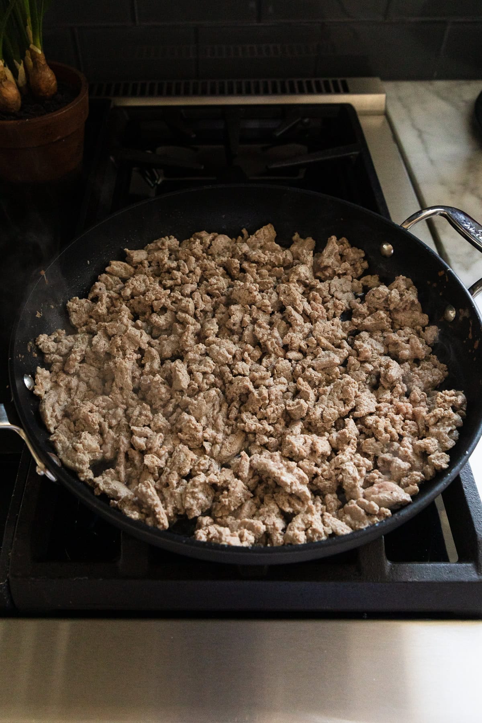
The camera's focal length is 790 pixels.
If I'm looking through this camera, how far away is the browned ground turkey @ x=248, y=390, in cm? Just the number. 51.0
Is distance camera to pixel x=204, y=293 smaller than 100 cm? Yep.
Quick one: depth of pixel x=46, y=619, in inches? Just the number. 18.3
